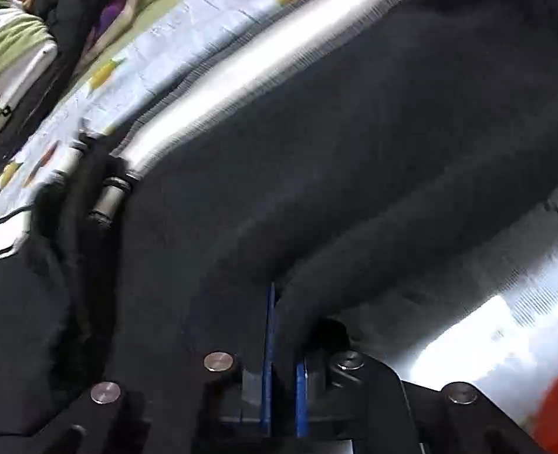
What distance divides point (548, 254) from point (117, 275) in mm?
200

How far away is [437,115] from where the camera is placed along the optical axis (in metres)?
0.119

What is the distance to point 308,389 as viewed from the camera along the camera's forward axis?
8.0cm

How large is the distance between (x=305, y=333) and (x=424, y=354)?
0.037 metres

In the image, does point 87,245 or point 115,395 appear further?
point 87,245

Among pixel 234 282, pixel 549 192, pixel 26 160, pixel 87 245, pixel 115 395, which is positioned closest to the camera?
pixel 115 395

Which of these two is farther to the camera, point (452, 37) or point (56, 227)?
point (56, 227)

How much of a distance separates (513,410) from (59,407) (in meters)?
0.166

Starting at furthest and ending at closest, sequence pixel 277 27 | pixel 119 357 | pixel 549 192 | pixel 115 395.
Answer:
pixel 277 27 > pixel 119 357 > pixel 549 192 > pixel 115 395

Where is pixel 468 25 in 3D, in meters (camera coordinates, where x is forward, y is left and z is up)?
(0.129, -0.086, 0.089)

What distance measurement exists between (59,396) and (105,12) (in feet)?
2.569

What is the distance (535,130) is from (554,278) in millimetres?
47

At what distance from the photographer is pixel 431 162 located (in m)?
0.114

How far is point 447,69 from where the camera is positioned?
124 mm

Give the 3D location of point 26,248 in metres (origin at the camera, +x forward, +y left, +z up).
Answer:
(0.170, 0.144, -0.015)

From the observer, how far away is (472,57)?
12.1 centimetres

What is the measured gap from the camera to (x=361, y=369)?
83 mm

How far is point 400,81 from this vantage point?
0.430 ft

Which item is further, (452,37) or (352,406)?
(452,37)

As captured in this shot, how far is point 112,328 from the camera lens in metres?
0.167

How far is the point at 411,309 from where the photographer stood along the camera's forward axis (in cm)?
10.8

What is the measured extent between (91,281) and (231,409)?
13.4cm

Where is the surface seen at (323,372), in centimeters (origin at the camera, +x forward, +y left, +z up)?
(8.6, -1.1, -3.7)
